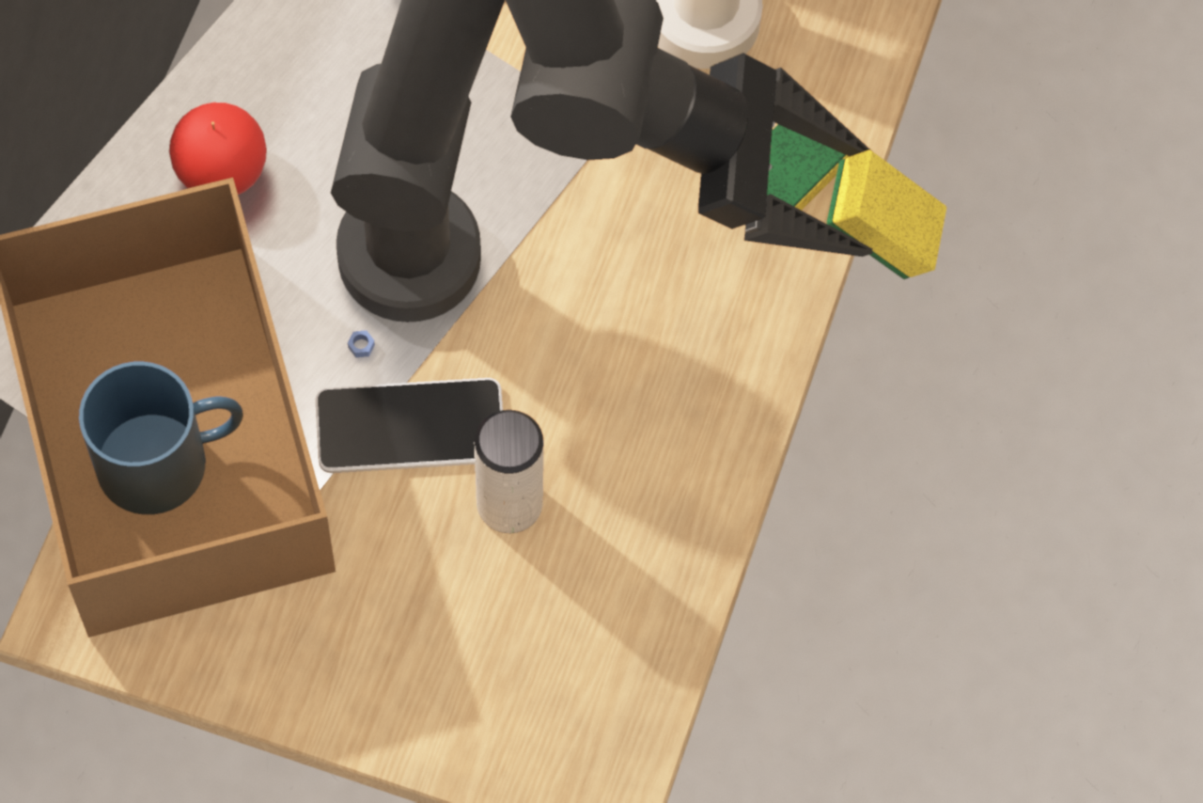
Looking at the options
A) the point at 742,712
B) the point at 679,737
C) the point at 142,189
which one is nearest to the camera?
the point at 679,737

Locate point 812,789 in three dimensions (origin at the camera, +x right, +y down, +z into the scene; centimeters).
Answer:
(22.5, 41.3, 329.4)

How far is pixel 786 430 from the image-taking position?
8.230ft

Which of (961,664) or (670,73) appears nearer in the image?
(670,73)

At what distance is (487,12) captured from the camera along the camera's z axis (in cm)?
212.1

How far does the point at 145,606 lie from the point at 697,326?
19.99 inches

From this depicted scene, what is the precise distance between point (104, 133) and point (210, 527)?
1104mm

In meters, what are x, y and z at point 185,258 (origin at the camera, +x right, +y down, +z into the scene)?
(-0.342, -0.118, 2.543)

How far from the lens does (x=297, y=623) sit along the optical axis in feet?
7.979

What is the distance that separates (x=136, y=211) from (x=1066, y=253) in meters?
1.432

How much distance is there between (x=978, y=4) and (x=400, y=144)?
1536 millimetres

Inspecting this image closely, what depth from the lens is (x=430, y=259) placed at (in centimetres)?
249.6

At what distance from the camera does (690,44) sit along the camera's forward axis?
8.565ft

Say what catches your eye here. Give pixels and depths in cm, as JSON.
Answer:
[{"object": "sponge", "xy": [887, 214], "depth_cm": 231.6}, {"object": "mug", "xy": [148, 436], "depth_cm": 248.3}]

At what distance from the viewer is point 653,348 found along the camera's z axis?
8.316 ft

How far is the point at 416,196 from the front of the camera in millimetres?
2342

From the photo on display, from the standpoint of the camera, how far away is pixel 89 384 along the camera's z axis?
2505 millimetres

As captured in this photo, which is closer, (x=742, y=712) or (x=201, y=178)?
(x=201, y=178)
